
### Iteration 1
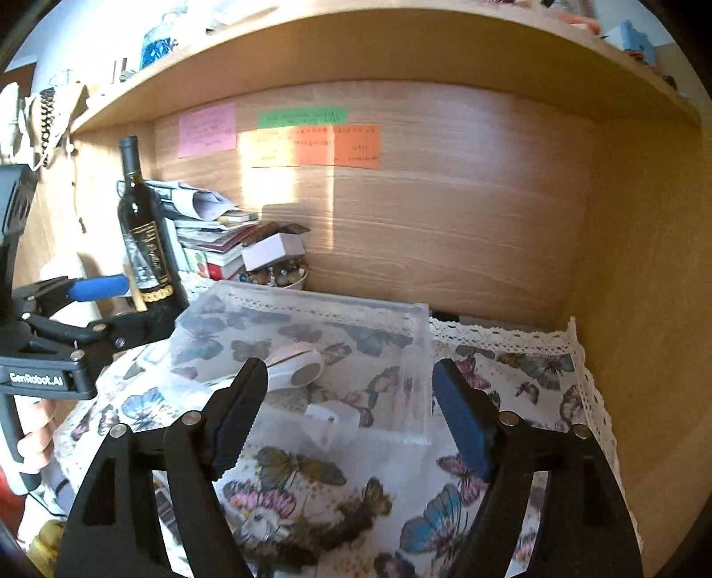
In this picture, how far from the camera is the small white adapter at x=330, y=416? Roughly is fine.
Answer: That's 203 mm.
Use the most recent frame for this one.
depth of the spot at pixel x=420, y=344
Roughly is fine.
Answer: Looks like 335 mm.

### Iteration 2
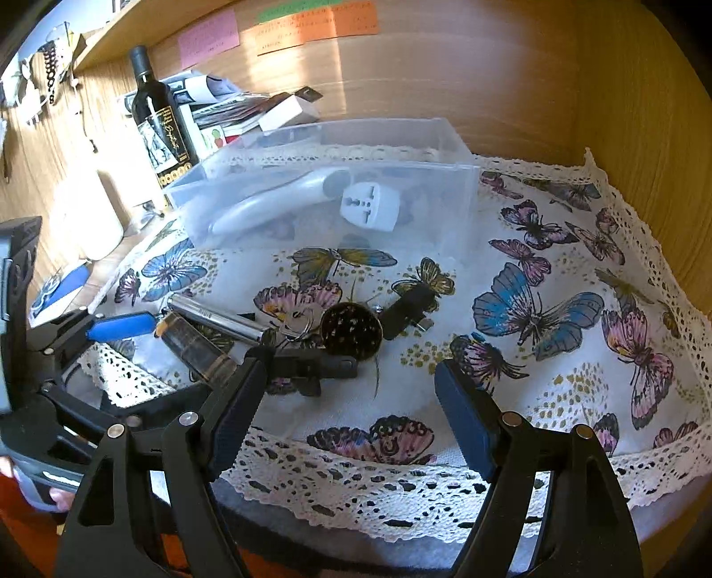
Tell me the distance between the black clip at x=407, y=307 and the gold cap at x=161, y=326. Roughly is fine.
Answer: Roughly 172 mm.

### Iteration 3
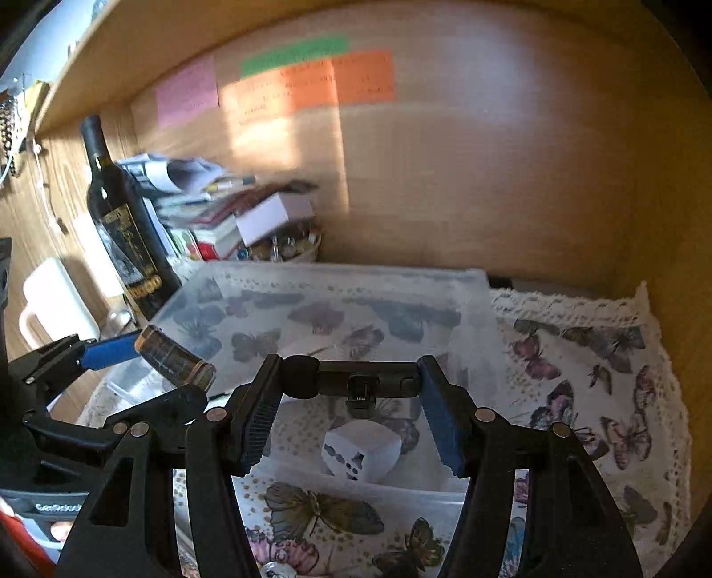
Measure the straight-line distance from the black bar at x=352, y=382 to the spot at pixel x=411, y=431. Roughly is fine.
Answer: approx 99 mm
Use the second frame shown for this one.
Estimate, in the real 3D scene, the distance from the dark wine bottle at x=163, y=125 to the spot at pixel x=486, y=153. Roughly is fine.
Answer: It's about 486 mm.

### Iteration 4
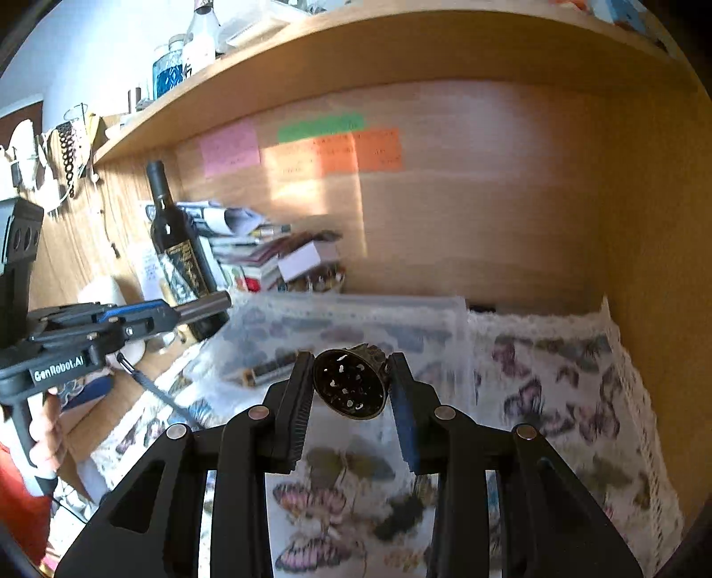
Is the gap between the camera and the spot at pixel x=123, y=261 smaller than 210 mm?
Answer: No
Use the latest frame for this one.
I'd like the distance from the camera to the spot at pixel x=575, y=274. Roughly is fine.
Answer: It's about 315 mm away.

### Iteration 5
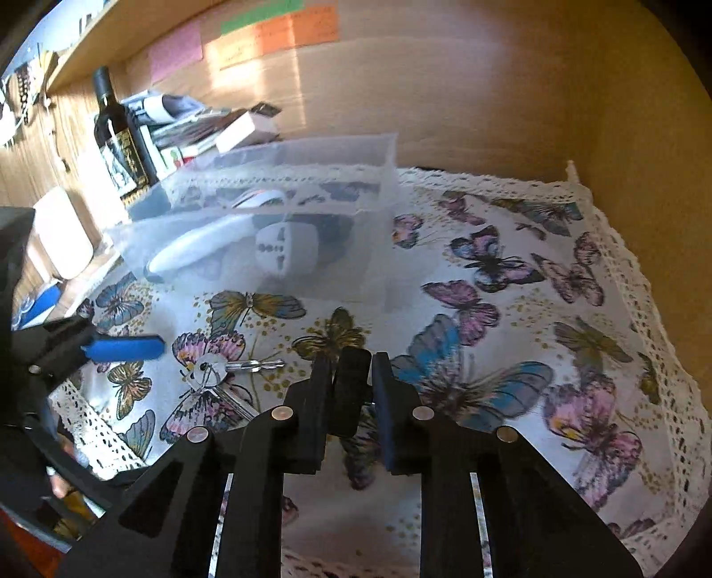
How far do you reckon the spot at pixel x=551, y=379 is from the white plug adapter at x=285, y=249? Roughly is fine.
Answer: About 165 mm, straight-line.
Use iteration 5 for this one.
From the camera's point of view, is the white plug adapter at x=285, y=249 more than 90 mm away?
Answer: Yes
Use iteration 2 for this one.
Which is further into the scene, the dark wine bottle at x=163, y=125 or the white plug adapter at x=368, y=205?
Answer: The dark wine bottle sits farther back.
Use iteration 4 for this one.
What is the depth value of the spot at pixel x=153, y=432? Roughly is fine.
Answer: Roughly 230 mm from the viewpoint.
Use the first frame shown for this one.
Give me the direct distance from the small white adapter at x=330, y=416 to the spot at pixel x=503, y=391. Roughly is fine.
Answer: Estimated: 194 mm.
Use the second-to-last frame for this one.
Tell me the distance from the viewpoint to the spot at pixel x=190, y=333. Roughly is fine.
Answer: Estimated at 426 mm.
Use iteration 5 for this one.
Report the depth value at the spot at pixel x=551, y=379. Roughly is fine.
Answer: Maybe 105 mm.
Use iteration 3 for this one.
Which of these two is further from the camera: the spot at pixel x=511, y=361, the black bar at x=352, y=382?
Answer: I think the spot at pixel x=511, y=361.
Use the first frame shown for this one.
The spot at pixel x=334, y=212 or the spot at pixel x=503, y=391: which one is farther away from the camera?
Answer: That would be the spot at pixel x=334, y=212.
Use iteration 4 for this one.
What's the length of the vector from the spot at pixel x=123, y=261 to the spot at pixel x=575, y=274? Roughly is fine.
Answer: ~770 mm
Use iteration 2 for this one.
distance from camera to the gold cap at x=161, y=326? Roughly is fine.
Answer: Estimated at 164 mm.
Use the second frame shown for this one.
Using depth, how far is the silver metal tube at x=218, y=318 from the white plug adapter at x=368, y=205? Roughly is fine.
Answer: It comes to 125 mm.
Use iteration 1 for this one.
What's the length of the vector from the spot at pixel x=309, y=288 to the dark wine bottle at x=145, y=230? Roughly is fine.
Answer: Straight line: 283 mm.
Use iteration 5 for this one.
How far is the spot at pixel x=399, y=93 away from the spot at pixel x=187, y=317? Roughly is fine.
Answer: Looks like 363 mm.
